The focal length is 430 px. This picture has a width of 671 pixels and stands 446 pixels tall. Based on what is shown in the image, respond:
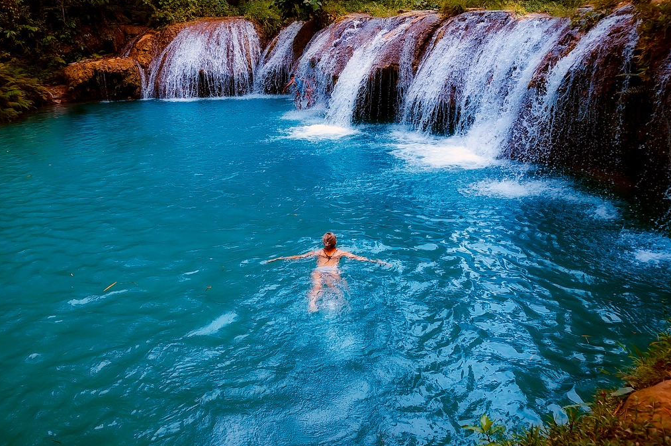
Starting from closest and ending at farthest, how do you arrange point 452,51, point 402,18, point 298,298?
point 298,298 < point 452,51 < point 402,18

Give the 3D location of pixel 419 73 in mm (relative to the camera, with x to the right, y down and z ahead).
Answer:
(2371, -4275, 12316)

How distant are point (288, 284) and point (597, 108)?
21.5 feet

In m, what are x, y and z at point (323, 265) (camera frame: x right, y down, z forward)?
(-0.16, 0.53, 5.38)

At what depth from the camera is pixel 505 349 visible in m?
4.22

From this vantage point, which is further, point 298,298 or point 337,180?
point 337,180

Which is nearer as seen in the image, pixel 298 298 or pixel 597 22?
pixel 298 298

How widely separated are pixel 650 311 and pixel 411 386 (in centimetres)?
282

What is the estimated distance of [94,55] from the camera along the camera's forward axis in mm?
20068

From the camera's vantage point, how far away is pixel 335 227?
664 cm

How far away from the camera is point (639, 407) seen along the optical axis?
8.67 ft

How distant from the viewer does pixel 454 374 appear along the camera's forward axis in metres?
3.92

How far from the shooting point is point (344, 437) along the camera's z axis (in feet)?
10.8

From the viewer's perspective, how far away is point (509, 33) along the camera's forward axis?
34.9ft

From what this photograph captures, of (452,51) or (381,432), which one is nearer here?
(381,432)

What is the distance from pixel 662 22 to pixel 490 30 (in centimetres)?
488

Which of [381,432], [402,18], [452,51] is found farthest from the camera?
[402,18]

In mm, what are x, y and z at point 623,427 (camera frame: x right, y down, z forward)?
(1562, 1113, 2466)

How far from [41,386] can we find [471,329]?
4.12 m

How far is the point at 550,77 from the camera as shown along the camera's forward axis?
28.8ft

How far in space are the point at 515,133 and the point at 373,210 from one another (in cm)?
437

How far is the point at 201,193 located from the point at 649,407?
7220mm

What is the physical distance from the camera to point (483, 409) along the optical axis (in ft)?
11.7
